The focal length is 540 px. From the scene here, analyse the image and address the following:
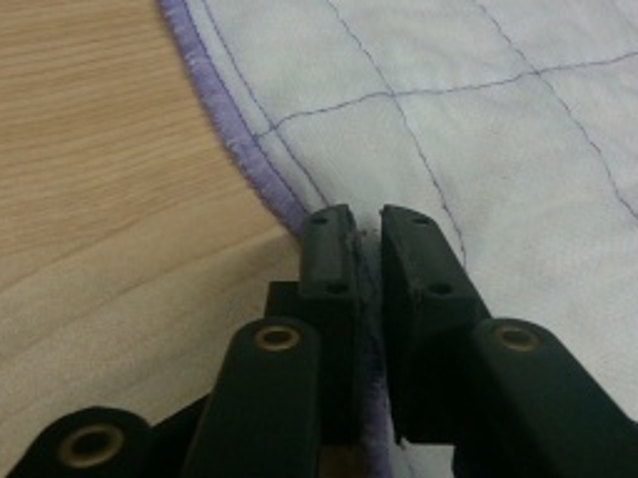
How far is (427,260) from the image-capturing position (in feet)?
0.273

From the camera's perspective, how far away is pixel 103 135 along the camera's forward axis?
125 mm

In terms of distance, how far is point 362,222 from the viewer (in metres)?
0.106

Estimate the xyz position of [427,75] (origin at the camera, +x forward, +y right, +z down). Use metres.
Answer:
(0.147, 0.029, -0.044)

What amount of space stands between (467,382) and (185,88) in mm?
102

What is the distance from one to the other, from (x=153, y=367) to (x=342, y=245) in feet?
0.141

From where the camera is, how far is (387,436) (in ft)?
0.284

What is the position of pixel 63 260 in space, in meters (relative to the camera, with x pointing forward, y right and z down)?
(0.109, -0.052, 0.004)

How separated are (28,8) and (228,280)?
97 millimetres

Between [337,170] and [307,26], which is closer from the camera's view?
[337,170]

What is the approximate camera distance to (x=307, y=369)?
0.212 feet

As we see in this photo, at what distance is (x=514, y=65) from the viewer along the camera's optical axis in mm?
154

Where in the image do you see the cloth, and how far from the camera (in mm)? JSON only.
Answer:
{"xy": [561, 125], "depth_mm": 145}

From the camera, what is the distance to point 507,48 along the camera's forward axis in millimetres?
158

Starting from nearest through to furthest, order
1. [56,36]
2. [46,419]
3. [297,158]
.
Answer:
[46,419] < [297,158] < [56,36]

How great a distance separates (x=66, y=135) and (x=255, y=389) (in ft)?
0.296

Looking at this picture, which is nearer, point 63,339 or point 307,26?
point 63,339

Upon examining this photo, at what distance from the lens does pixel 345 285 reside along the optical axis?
80 millimetres
